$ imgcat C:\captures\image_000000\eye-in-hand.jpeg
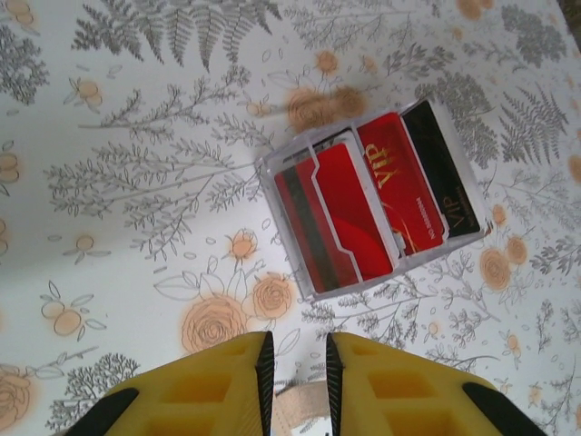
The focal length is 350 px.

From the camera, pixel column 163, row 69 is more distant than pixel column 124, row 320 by 42 millimeters.
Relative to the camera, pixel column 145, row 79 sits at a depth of 229 millimeters.
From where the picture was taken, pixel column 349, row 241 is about 217 millimeters away.
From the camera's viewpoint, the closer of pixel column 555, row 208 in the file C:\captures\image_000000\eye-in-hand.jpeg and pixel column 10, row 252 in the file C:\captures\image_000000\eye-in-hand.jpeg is pixel column 10, row 252 in the file C:\captures\image_000000\eye-in-hand.jpeg.
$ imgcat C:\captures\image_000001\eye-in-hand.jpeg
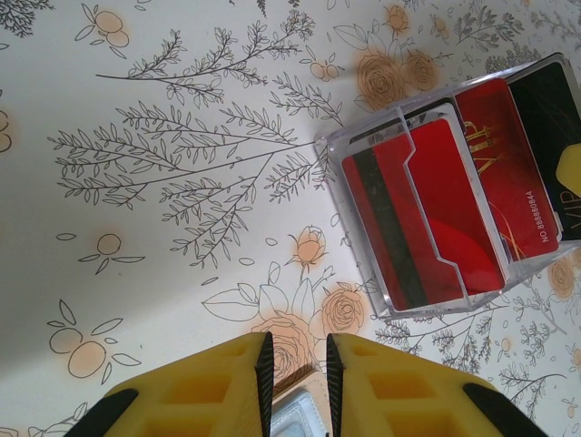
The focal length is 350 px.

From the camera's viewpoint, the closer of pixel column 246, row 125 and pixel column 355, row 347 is pixel column 355, row 347.
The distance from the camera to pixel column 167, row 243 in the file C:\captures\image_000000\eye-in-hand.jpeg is 212 millimeters.
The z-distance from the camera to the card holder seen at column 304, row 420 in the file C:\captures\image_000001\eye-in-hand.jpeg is 158 millimeters.
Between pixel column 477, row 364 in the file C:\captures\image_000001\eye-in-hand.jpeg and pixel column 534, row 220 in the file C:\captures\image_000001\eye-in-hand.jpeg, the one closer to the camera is pixel column 534, row 220 in the file C:\captures\image_000001\eye-in-hand.jpeg.
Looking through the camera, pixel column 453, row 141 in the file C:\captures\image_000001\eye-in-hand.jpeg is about 166 millimeters away.
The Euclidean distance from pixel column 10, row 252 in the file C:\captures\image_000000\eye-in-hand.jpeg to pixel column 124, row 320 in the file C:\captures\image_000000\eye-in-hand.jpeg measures 66 millimeters.
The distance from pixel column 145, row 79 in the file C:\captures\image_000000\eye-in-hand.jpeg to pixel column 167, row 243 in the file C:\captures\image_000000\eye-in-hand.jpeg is 109 millimeters.
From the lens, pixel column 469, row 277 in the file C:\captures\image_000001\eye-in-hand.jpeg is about 168 millimeters away.
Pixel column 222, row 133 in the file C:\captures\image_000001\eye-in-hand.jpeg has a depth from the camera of 166 millimeters.
